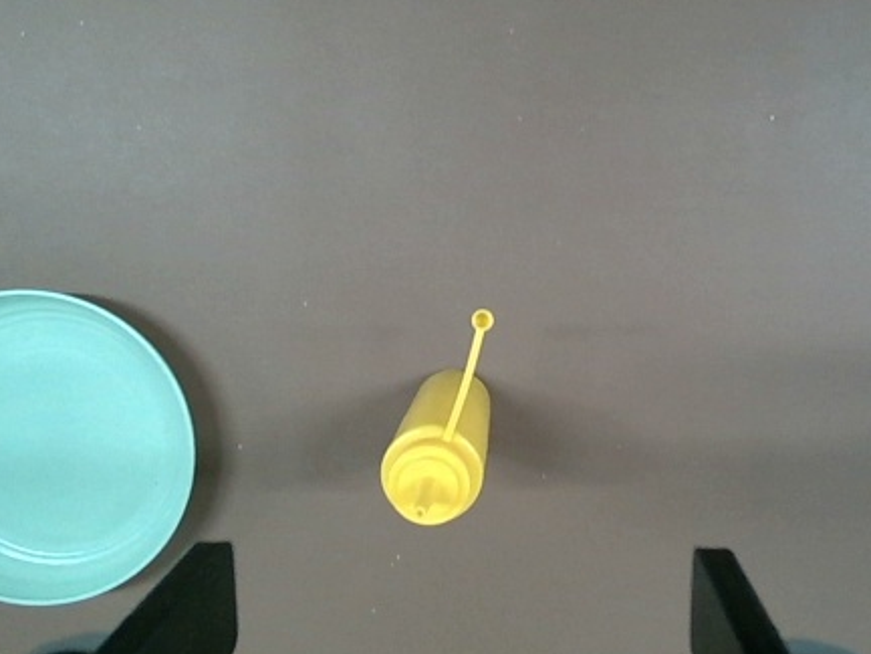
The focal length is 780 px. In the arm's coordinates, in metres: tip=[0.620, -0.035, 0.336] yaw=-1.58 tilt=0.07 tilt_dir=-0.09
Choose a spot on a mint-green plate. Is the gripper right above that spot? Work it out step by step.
Mint-green plate: pixel (35, 428)
Where the gripper would land: (496, 347)
Offset right in the image ≈ -0.296 m
Offset up in the image ≈ -0.049 m
Image right, in the arm's axes = (cos(yaw), sin(yaw)) = (cos(-1.58), sin(-1.58)) = (-0.009, -1.000)
Image up, in the arm's axes = (-sin(yaw), cos(yaw)) = (1.000, -0.009)
Move = offset right · image right + offset up · image up = -0.296 · (-0.009, -1.000) + (-0.049) · (1.000, -0.009) = (-0.046, 0.296) m
Target = tip + move = (0.620, -0.035) + (-0.046, 0.296) = (0.574, 0.261) m
Length of the move = √((-0.046)² + 0.296²) = 0.300 m
Lined up (within 0.02 m)? 0.300 ≥ 0.02, so no
